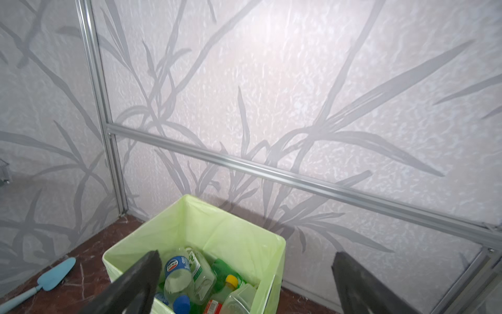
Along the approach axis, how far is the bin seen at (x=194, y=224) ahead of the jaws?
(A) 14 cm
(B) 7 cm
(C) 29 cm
(C)

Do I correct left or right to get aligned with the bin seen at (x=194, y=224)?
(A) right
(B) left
(B)

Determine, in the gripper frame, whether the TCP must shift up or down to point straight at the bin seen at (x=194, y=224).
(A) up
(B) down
(B)

